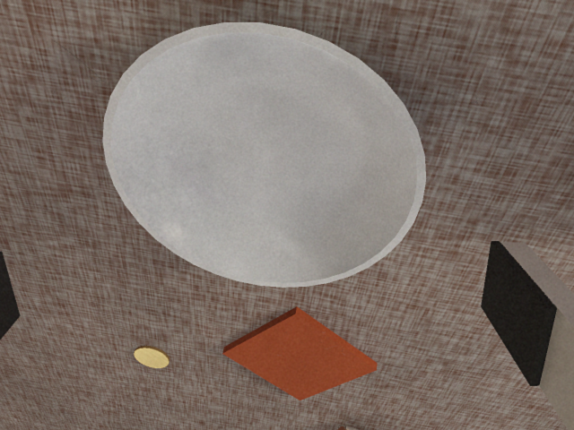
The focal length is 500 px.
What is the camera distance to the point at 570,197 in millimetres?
199

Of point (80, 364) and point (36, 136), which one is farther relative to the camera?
point (80, 364)

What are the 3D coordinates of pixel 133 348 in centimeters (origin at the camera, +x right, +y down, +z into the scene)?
(-9.9, 8.6, 32.6)

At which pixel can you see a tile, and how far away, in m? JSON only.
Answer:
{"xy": [300, 355], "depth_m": 0.293}

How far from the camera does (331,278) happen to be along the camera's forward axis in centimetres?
21.4

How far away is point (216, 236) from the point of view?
0.733 ft

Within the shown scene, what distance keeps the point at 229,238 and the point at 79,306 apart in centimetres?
13.3

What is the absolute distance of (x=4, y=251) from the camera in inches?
10.89

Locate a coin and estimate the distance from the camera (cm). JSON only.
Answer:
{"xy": [152, 356], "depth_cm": 32.5}

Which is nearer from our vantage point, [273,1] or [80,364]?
[273,1]

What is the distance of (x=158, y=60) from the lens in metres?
0.16

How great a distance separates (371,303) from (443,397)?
0.10m

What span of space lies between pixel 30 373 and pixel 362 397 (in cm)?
24.1

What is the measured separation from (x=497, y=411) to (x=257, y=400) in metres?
0.15

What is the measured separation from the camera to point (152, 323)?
0.994 ft

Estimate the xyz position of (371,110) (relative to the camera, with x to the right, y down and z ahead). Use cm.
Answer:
(2.9, -3.6, 17.4)

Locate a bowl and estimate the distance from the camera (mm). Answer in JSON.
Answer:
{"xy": [264, 154], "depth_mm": 202}

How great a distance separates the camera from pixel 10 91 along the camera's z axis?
205 millimetres

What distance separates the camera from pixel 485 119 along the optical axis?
182 mm

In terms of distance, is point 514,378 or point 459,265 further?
point 514,378
